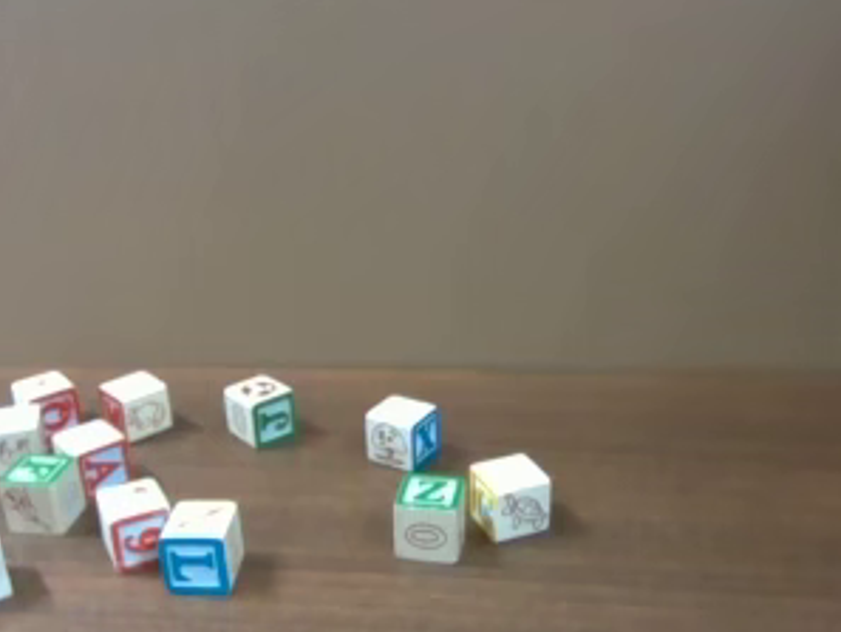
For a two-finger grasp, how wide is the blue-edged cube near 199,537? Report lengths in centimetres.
3.6 cm
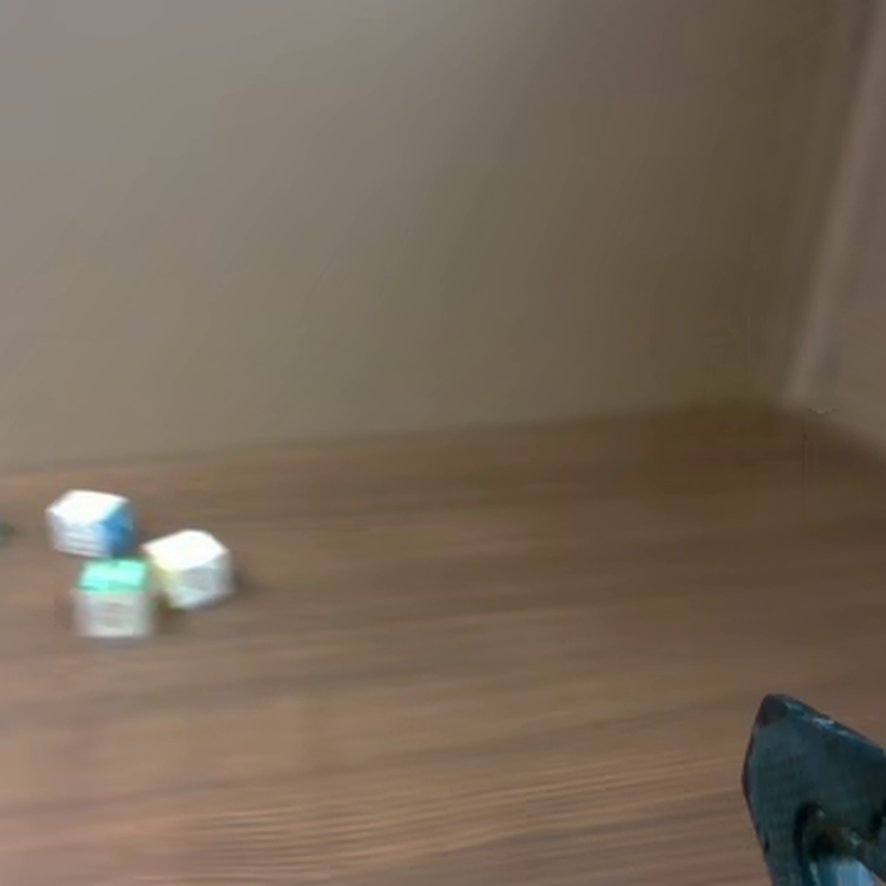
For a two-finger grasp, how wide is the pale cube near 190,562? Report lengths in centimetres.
3.8 cm
